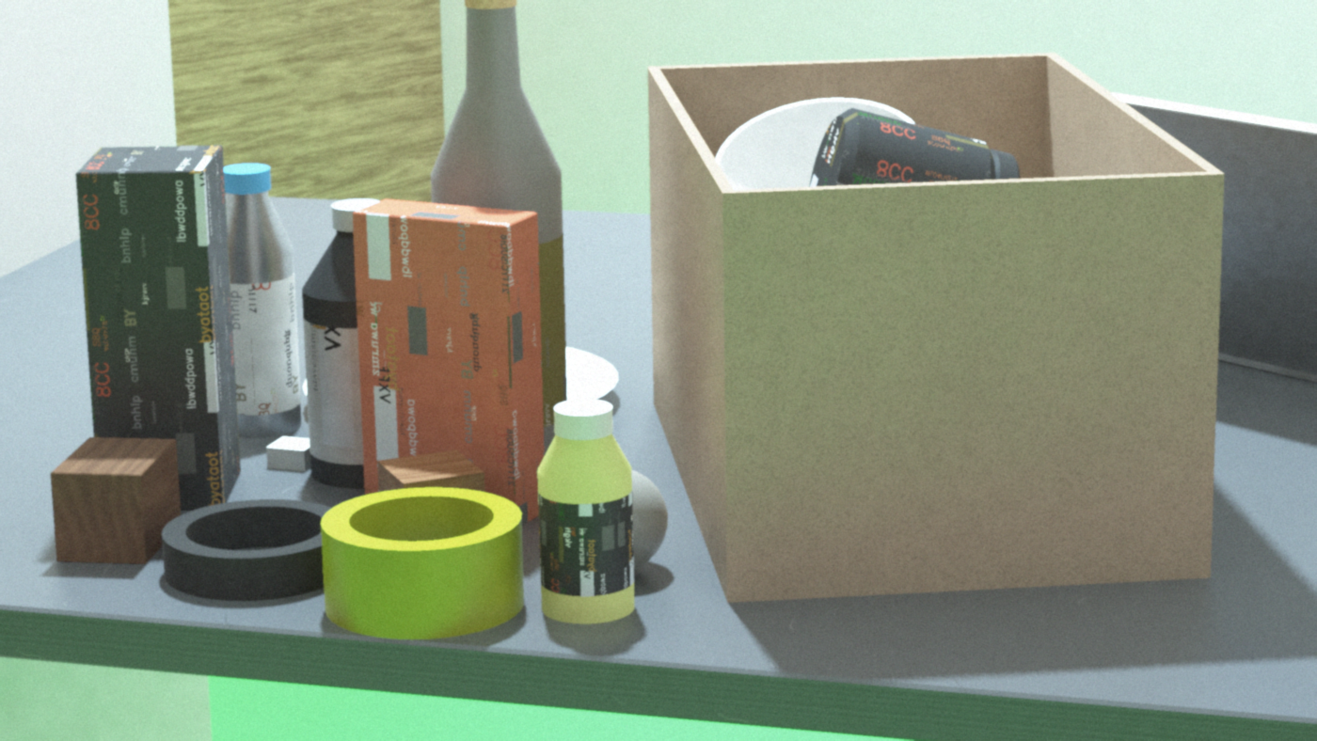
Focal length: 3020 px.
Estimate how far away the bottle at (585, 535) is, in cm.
155.7
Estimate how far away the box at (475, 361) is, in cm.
175.9
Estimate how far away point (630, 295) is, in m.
2.231
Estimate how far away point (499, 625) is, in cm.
156.0
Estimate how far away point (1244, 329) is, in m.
1.987
